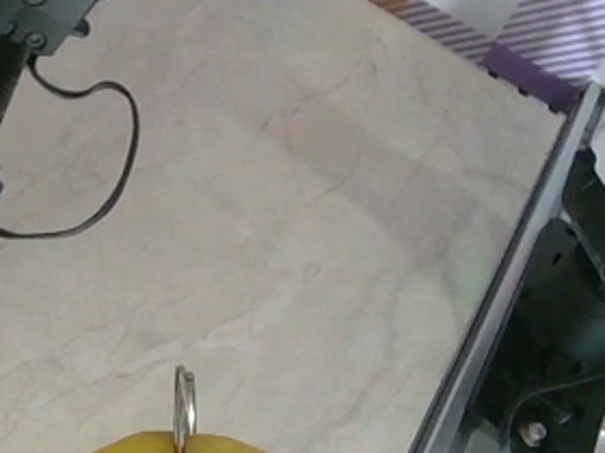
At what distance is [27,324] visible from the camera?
434mm

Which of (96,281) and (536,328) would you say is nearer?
(96,281)

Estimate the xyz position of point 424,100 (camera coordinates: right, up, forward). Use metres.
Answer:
(0.095, 0.101, 0.691)

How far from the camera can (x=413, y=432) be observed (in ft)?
1.588

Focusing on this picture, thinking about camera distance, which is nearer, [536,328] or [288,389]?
[288,389]

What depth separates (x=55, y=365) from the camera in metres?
0.425

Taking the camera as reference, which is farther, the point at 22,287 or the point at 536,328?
the point at 536,328

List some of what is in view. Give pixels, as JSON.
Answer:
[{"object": "keyring", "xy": [186, 402]}]

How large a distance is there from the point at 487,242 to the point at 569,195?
4.43 inches

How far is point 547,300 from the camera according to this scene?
0.522 meters

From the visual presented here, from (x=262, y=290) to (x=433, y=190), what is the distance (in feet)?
0.574

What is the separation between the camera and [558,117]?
2.437 ft

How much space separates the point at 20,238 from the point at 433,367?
250 mm

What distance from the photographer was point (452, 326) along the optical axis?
1.791ft

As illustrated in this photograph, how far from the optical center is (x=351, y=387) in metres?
0.487

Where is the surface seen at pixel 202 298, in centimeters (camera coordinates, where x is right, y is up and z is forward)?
(-5.8, -4.1, 48.7)

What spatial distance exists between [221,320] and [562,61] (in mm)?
473

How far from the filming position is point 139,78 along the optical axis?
58.6cm
